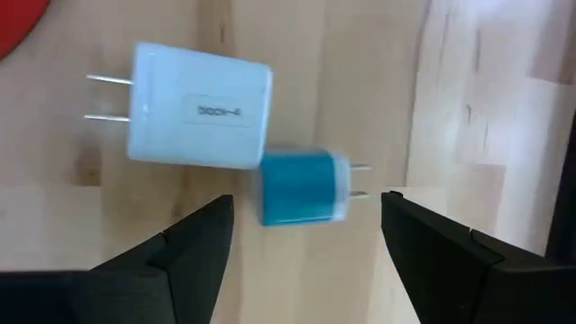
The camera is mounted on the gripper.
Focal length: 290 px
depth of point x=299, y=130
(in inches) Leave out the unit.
5.5
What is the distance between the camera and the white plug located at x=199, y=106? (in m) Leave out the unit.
0.098
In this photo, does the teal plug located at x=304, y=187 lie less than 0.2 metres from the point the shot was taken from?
Yep
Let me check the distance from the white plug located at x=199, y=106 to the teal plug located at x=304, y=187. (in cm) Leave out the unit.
4.8
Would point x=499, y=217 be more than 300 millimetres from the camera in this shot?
Nope
